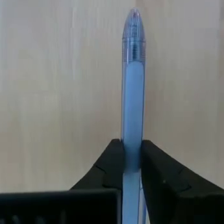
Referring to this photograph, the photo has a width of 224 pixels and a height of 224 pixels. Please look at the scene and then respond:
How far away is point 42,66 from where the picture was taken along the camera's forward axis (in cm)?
13.0

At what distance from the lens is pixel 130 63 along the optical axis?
0.099m

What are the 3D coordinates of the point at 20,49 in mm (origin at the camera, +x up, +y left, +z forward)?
(38, 56, 129)

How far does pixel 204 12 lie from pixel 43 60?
0.100 m

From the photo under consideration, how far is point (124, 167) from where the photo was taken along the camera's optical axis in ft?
0.334

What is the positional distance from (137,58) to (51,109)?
0.064m

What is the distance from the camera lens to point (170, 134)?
0.132 metres

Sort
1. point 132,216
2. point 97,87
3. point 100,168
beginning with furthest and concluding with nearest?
point 97,87 → point 132,216 → point 100,168

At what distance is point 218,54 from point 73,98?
0.092 metres

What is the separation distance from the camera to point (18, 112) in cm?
13.3

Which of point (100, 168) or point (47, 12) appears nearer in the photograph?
point (100, 168)

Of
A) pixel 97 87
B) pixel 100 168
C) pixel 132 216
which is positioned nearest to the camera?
pixel 100 168

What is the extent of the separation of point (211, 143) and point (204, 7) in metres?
0.082

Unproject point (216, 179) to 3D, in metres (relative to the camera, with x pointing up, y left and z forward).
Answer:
(-0.043, -0.068, 0.134)

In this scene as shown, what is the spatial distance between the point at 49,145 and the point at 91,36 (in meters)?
0.073

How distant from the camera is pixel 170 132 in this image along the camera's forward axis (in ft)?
0.432

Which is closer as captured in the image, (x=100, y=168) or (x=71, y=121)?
(x=100, y=168)

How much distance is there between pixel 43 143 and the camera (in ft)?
0.442

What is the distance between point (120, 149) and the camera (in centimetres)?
9.2

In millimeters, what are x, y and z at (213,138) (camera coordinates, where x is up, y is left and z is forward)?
(-16, -64, 131)

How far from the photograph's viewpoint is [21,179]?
137mm

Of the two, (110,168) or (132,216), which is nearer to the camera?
(110,168)

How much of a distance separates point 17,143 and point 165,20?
119mm
